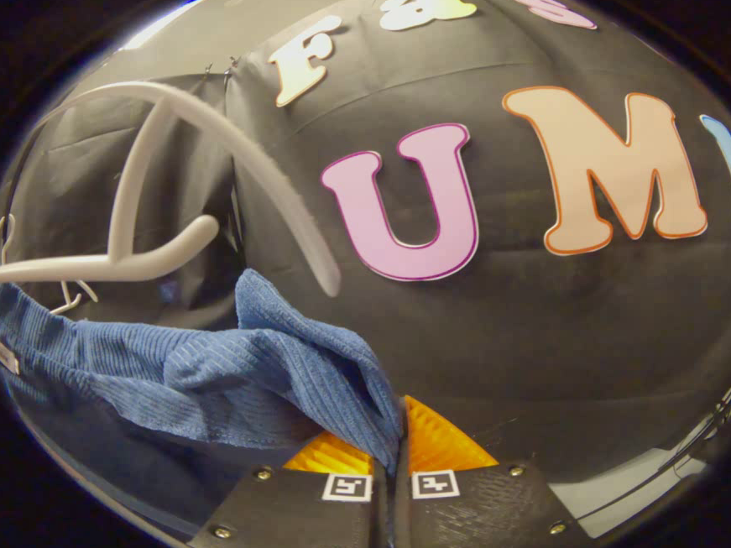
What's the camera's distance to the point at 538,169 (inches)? 12.4 inches.
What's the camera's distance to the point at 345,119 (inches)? 18.9 inches.
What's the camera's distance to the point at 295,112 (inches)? 21.7 inches.
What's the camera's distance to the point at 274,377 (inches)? 3.7 inches.
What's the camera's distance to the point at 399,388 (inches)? 21.4 inches.
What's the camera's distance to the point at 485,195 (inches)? 14.8 inches.
